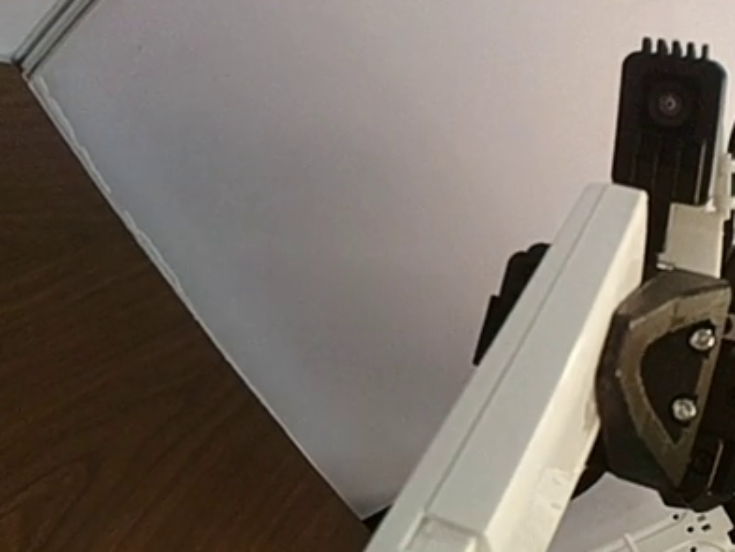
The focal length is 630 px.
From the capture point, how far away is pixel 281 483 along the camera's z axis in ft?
1.893

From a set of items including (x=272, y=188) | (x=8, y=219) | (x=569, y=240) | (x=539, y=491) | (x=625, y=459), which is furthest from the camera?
(x=272, y=188)

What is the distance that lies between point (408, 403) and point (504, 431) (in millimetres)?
598

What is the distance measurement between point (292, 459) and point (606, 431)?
52.1cm

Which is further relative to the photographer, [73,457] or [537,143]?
[537,143]

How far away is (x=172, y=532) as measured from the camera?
0.422m

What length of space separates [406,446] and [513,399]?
24.24 inches

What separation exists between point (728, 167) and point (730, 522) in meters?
0.393

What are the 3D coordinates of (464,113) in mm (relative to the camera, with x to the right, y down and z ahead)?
(98, -166, 621)

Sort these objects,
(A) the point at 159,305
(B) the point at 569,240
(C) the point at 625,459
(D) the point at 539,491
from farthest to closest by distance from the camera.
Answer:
(A) the point at 159,305, (C) the point at 625,459, (B) the point at 569,240, (D) the point at 539,491

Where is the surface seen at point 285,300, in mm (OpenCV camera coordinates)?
(-90, 26, 683)

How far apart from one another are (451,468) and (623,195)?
0.084 meters

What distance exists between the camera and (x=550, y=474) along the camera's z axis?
10.6 cm

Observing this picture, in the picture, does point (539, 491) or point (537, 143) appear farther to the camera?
point (537, 143)

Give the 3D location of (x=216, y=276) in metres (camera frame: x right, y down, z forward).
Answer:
(-0.169, -0.001, 0.691)

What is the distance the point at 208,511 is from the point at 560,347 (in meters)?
0.438

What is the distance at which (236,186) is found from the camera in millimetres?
672

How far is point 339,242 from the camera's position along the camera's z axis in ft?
2.177

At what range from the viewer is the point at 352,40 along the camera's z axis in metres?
0.628

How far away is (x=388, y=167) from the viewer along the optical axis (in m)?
0.643

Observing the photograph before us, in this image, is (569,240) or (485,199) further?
(485,199)

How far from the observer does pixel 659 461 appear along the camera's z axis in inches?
5.98

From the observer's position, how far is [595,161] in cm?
60.6
